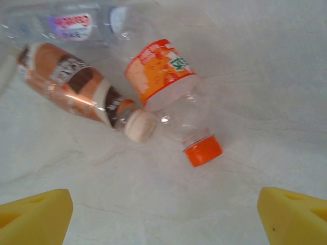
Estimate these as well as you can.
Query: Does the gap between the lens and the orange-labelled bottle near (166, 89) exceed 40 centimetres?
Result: No
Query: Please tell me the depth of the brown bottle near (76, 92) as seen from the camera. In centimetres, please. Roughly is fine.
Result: Estimated at 20 centimetres.
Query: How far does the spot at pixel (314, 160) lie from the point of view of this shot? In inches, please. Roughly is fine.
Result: The depth is 7 inches.
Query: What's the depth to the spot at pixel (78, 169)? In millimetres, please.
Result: About 233 millimetres from the camera.
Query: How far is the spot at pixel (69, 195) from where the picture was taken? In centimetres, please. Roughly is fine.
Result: 9 centimetres.
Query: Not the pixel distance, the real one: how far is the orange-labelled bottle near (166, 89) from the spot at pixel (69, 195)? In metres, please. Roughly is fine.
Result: My estimate is 0.11 metres.
